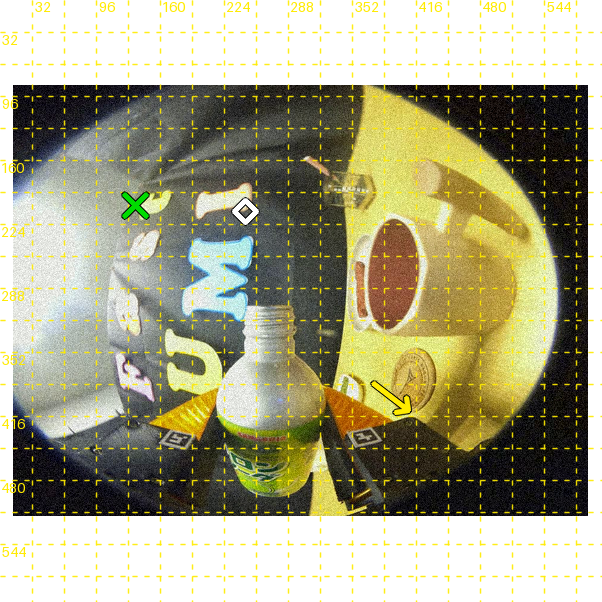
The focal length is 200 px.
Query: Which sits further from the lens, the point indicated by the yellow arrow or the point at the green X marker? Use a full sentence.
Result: Between the point at the green X marker and the point indicated by the yellow arrow, the one lying at greater depth is the point at the green X marker.
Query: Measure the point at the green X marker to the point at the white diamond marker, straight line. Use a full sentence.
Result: The vector from the point at the green X marker to the point at the white diamond marker has a length of 865 mm.
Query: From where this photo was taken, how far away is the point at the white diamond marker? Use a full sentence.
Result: The point at the white diamond marker sits 688 mm from the camera.
